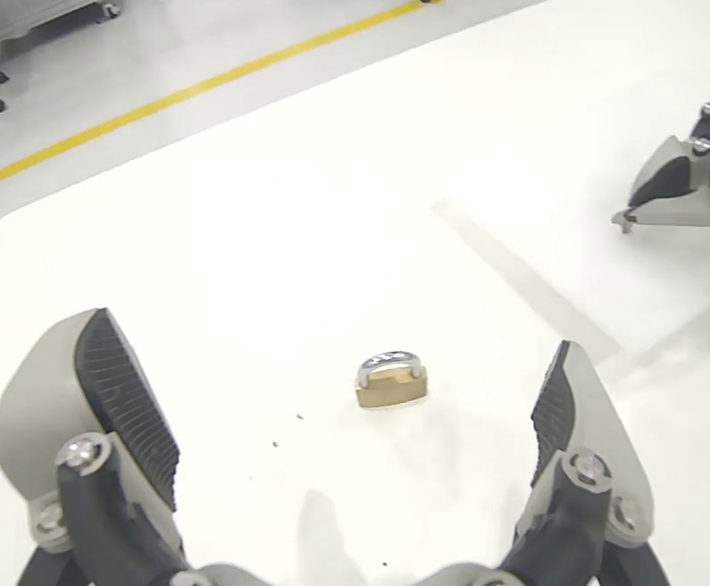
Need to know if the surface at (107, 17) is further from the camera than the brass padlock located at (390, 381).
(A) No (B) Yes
(B)
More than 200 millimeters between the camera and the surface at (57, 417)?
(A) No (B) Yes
(A)
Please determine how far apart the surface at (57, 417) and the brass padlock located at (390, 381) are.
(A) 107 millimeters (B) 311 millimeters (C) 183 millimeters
(C)
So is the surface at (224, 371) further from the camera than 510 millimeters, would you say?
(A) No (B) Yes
(A)
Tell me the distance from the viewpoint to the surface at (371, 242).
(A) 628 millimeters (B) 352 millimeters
(B)
